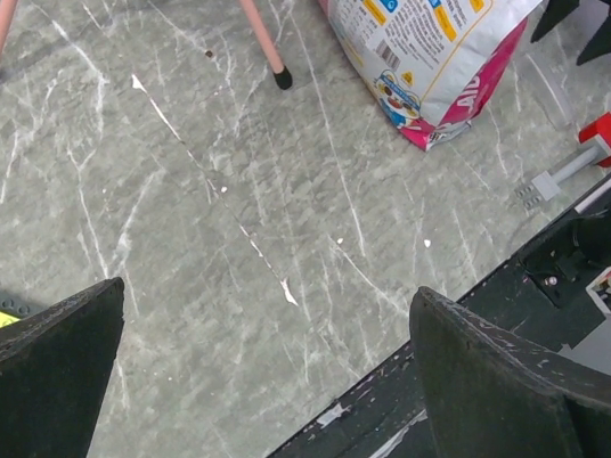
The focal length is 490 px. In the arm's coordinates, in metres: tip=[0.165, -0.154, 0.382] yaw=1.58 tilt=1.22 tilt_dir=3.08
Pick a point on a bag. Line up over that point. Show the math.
Bag: at (426, 15)
Where the gripper would land: (207, 366)
Offset right in the image ≈ 0.175 m
Offset up in the image ≈ 0.310 m
Image right, in the arm's axes = (cos(yaw), sin(yaw)) = (cos(1.58), sin(1.58)) = (-0.009, 1.000)
Image up, in the arm's axes = (-sin(yaw), cos(yaw)) = (-1.000, -0.009)
Move = offset right · image right + offset up · image up = 0.175 · (-0.009, 1.000) + 0.310 · (-1.000, -0.009) = (-0.312, 0.172) m
Target = tip + move = (0.165, -0.154) + (-0.312, 0.172) = (-0.147, 0.018) m
Length of the move = √((-0.312)² + 0.172²) = 0.356 m
Lined up to begin with (within 0.02 m)? 0.356 ≥ 0.02, so no
